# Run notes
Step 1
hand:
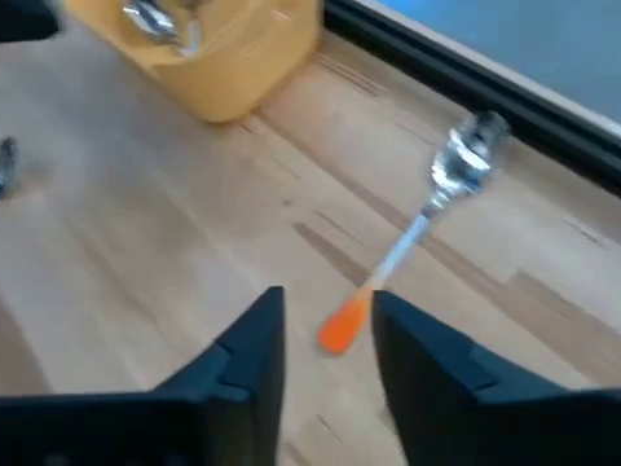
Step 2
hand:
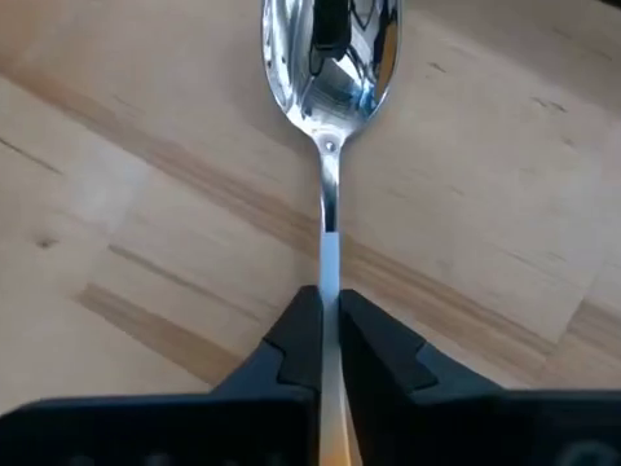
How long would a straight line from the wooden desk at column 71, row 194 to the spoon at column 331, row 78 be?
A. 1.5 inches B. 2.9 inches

B

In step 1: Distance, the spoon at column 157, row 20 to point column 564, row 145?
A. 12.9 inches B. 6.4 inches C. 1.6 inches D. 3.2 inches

A

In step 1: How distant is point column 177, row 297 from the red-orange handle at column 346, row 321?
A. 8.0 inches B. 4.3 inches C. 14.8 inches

B

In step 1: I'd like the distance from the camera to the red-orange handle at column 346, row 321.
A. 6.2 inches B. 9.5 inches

B

